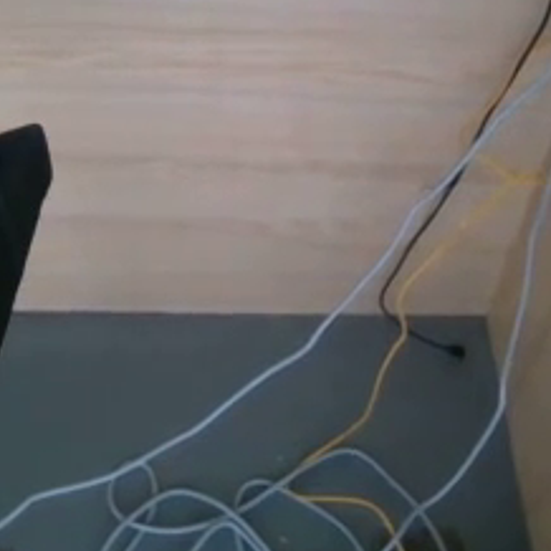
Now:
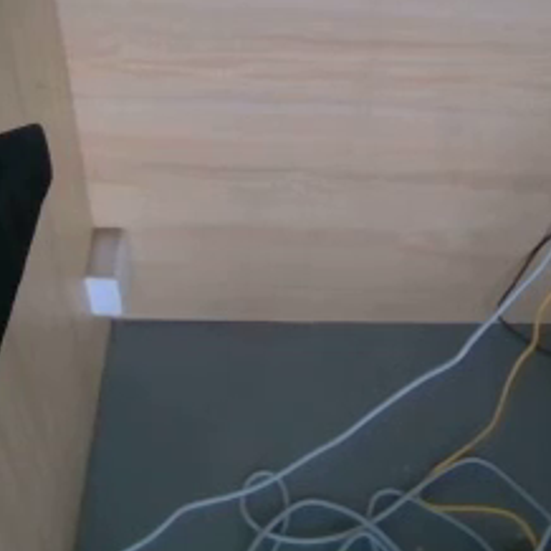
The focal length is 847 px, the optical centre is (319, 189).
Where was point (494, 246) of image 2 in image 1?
[369, 236]
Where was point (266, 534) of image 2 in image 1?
[129, 524]
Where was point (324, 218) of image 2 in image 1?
[192, 207]
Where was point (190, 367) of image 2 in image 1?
[74, 356]
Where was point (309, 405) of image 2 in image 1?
[188, 394]
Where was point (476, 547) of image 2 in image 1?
[340, 536]
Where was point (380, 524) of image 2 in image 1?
[244, 514]
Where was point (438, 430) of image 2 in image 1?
[314, 421]
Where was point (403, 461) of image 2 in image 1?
[275, 450]
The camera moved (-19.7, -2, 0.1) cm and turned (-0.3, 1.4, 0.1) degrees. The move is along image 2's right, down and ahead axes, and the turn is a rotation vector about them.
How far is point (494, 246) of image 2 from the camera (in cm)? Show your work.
Same point in image 1: (369, 236)
Lens distortion: small
Without the rotation = (369, 236) rotated by (0.3, -1.4, -0.1) degrees = (348, 231)
Disparity in x = 348 - 494 = -146 px
Pixels from centre = 348 - 319 = 29 px
Depth = (focal length × move right - pixels from centre × move ahead) / disparity = (847 × (-19.7) - 29 × 0.1) / (-146) = (-16685.9 - 2.9) / (-146) = -16688.8 / (-146) = 114.3 cm
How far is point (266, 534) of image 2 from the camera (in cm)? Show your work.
Same point in image 1: (129, 524)
Lens distortion: small
Without the rotation = (129, 524) rotated by (0.3, -1.4, -0.1) degrees = (108, 521)
Disparity in x = 108 - 266 = -158 px
Pixels from centre = 108 - 319 = -211 px
Depth = (focal length × move right - pixels from centre × move ahead) / disparity = (847 × (-19.7) - (-211) × 0.1) / (-158) = (-16685.9 - (-21.1)) / (-158) = -16664.8 / (-158) = 105.5 cm
